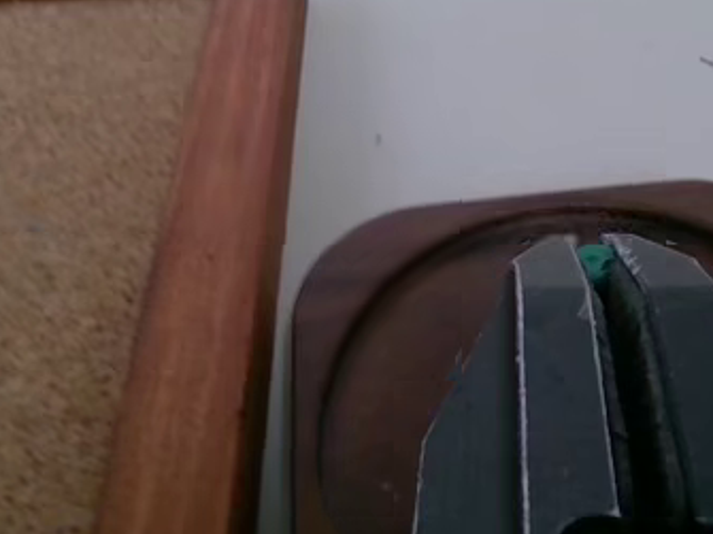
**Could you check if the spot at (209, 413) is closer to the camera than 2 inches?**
no

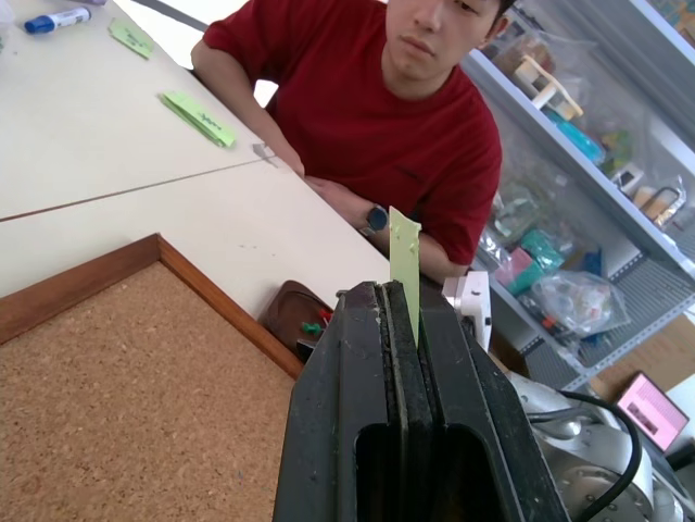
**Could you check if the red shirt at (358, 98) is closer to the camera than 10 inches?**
no

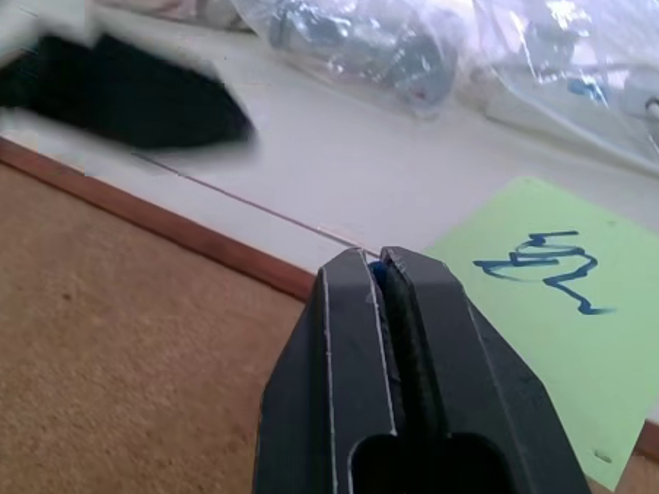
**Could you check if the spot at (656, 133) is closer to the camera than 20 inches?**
yes

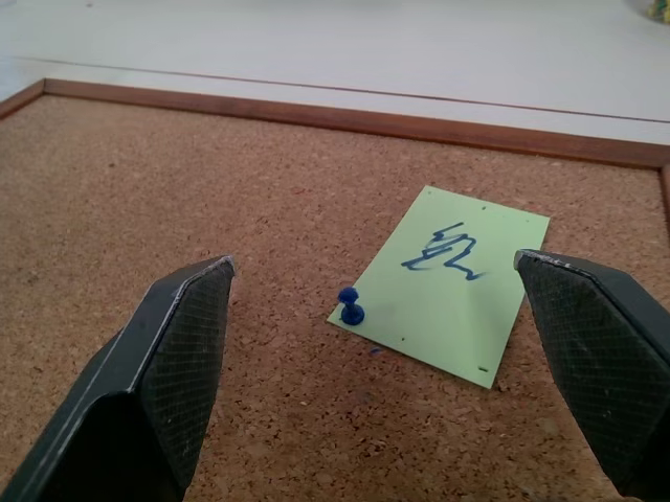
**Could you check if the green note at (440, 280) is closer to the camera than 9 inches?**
yes

